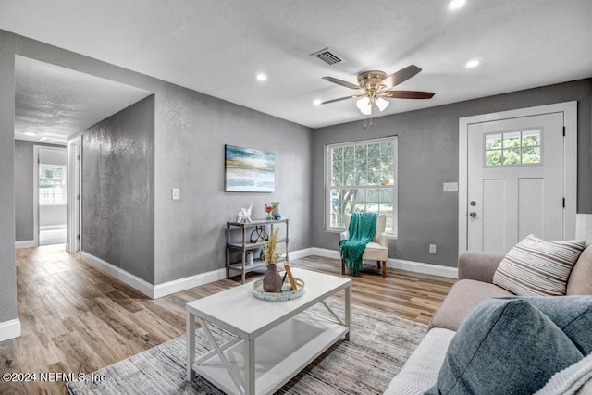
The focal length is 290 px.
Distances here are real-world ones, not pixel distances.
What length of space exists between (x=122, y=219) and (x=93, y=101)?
1.47 metres

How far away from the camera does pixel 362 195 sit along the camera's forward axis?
4.94 m

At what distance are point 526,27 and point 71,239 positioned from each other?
7.17m

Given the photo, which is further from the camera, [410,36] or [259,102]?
[259,102]

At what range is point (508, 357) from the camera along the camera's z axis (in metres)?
0.62

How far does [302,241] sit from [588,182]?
3.84 m

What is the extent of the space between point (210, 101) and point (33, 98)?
1944 millimetres

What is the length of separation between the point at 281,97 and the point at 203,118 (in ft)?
3.36

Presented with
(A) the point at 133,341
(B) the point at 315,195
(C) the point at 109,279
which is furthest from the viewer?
(B) the point at 315,195

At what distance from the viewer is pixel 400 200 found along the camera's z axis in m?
4.44

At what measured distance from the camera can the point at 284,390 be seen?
1672 mm

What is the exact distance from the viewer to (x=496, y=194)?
12.0 ft

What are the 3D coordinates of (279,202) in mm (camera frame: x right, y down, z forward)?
(-267, 76, 4758)

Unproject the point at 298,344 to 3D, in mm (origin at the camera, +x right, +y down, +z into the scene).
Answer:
(15, 983, 1927)

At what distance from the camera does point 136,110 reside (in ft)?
11.4

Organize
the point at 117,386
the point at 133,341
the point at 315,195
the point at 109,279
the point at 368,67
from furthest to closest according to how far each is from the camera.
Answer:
the point at 315,195
the point at 109,279
the point at 368,67
the point at 133,341
the point at 117,386

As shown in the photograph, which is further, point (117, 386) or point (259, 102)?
point (259, 102)

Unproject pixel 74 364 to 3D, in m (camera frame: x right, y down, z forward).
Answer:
(-1.48, 1.12, 1.92)

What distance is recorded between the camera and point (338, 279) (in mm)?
2246

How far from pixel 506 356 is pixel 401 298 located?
2.73 meters

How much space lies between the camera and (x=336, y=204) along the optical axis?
527 centimetres

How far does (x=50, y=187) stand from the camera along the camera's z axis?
8.04 m

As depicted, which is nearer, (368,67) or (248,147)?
(368,67)
